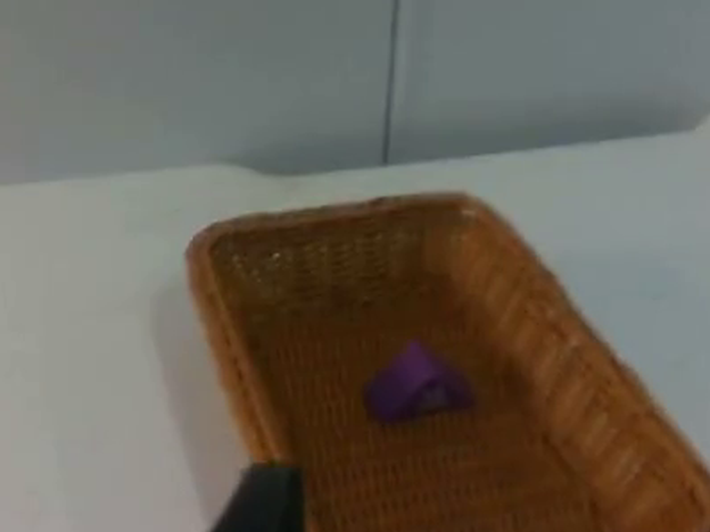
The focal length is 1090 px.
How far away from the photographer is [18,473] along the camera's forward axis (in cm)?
57.6

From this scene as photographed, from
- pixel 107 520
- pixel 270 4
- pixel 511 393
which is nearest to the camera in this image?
pixel 107 520

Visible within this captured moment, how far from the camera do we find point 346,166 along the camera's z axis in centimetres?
88.8

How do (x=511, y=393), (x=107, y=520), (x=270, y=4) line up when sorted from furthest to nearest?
(x=270, y=4) > (x=511, y=393) > (x=107, y=520)

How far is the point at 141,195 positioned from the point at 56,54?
11.8cm

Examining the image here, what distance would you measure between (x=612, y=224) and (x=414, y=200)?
0.605ft

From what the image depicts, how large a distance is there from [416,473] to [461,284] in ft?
0.526

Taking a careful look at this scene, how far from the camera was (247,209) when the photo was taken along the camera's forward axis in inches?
31.47

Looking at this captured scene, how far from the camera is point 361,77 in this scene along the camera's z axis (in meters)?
0.838

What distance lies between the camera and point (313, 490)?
0.571m

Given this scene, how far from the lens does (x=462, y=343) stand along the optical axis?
0.677 meters

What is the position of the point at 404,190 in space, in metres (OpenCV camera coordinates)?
(0.037, -0.058, 0.832)

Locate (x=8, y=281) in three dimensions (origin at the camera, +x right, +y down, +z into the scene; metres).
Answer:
(-0.227, 0.010, 0.713)

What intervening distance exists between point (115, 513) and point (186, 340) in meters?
0.141

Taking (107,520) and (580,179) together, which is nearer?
(107,520)

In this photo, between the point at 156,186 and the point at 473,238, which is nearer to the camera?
the point at 473,238

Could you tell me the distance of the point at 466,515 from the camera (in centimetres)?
56.4

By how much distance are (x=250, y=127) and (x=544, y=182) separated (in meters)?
0.232

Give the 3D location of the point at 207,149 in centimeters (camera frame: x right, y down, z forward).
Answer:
(-11.4, -9.1, 84.3)

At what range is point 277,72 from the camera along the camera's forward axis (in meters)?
0.817

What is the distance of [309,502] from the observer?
0.564m

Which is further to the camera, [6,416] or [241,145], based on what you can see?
[241,145]

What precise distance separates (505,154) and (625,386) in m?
0.349
